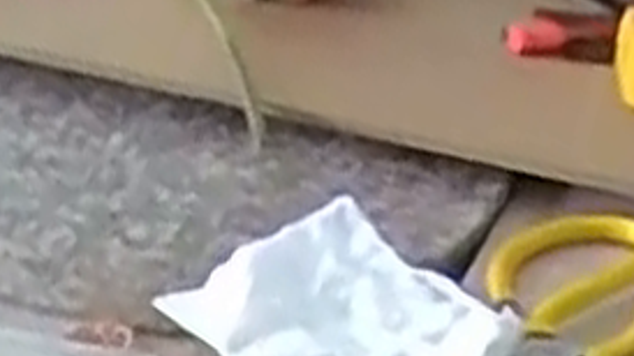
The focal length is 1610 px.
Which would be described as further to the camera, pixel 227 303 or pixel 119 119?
pixel 119 119

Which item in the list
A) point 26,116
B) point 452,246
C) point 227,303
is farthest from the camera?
point 26,116

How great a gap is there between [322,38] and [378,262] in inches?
8.62

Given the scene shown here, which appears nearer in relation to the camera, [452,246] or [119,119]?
[452,246]

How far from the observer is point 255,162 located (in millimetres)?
672

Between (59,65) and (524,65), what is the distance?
0.22 m

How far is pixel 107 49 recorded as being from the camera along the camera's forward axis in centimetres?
78.4

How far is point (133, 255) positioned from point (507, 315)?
5.73 inches

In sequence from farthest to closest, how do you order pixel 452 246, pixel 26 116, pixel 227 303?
1. pixel 26 116
2. pixel 452 246
3. pixel 227 303

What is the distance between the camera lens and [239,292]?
1.881ft

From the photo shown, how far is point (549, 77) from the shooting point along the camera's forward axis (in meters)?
0.76

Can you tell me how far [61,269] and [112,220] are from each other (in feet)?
0.12

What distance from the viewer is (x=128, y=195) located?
2.140 ft

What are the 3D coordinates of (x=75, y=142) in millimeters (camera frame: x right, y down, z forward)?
(-105, -16, 696)

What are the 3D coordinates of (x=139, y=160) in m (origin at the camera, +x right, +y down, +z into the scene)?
(-0.075, -0.007, 0.680)

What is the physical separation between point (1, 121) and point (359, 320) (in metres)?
0.22

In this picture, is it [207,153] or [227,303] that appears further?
[207,153]

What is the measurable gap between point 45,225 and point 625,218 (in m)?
0.23

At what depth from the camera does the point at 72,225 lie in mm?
627

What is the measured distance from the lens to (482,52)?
770 mm

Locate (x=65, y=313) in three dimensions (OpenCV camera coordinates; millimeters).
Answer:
(-95, 51, 606)

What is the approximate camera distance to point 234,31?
0.77 meters

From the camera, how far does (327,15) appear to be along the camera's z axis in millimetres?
800
